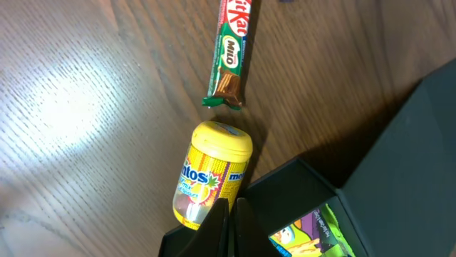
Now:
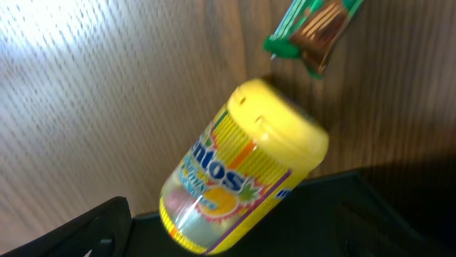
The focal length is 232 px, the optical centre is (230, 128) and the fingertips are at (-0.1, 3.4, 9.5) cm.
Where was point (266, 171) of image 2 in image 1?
[216, 166]
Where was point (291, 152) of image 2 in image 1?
[226, 153]
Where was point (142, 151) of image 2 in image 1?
[157, 185]
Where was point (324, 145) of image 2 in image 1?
[249, 144]
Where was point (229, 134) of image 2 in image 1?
[193, 154]
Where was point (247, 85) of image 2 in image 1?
[197, 127]
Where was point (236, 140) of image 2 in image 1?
[197, 156]
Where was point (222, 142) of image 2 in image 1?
[192, 159]
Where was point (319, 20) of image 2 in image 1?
[223, 82]
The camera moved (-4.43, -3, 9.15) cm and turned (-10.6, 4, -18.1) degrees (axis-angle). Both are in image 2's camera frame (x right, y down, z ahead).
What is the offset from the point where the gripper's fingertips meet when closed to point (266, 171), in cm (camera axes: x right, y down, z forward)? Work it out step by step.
Match in image 1: (216, 166)
Lens distortion: small
Corrected for the turn = (216, 166) rotated by (10.6, -4, 18.1) degrees = (196, 115)
Parallax in x = 196 − 266 = -70 px
Pixels from centre = 196 − 230 = -34 px
Depth = (focal length × move right − pixels from centre × move ahead) ÷ parallax = (232 × (-4.43) − (-34) × 9.15) ÷ (-70) = (-1027.76 − (-311.1)) ÷ (-70) = -716.66 ÷ (-70) = 10.2 cm
Right of the camera = (x − centre x) × depth ÷ focal length = (266 − 230) × 10.2 ÷ 232 = 1.6 cm
Down from the camera = (y − centre y) × depth ÷ focal length = (171 − 128) × 10.2 ÷ 232 = 1.9 cm
From the fingertips = (right, down, depth) − fingertips = (1.6, 1.9, 10.2) − (-0.1, 3.4, 9.5) = (1.7, -1.5, 0.7) cm
If I closed now, would that point be between the fingertips? maybe
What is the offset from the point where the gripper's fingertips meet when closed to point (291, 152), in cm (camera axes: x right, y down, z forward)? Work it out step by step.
Match in image 1: (226, 153)
Lens distortion: small
Corrected for the turn = (226, 153) rotated by (10.6, -4, 18.1) degrees = (209, 106)
Parallax in x = 209 − 291 = -82 px
Pixels from centre = 209 − 230 = -21 px
Depth = (focal length × move right − pixels from centre × move ahead) ÷ parallax = (232 × (-4.43) − (-21) × 9.15) ÷ (-82) = (-1027.76 − (-192.15)) ÷ (-82) = -835.61 ÷ (-82) = 10.2 cm
Right of the camera = (x − centre x) × depth ÷ focal length = (291 − 230) × 10.2 ÷ 232 = 2.7 cm
Down from the camera = (y − centre y) × depth ÷ focal length = (152 − 128) × 10.2 ÷ 232 = 1.1 cm
From the fingertips = (right, down, depth) − fingertips = (2.7, 1.1, 10.2) − (-0.1, 3.4, 9.5) = (2.8, -2.3, 0.7) cm
If I closed now, would that point be between the fingertips? no
